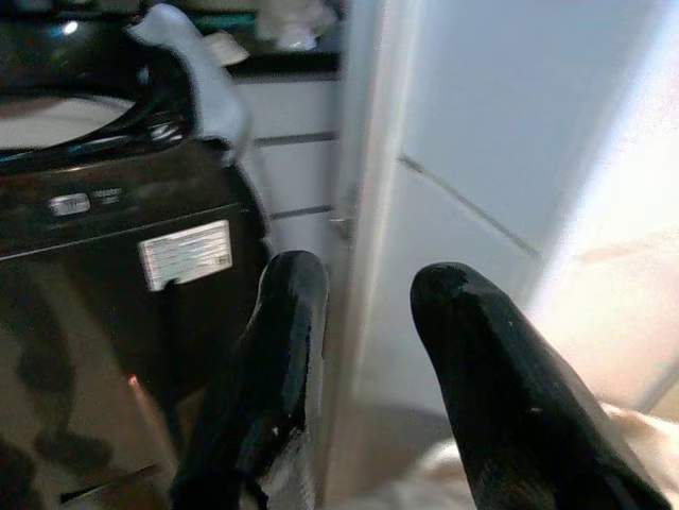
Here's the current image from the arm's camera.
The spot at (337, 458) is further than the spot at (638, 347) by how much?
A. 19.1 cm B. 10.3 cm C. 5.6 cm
A.
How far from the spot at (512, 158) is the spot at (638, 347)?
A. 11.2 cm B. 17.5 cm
B.
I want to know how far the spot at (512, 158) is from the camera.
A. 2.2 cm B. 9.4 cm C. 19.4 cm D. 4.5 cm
C.
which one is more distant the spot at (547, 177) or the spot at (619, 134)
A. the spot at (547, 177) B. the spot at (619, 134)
A.
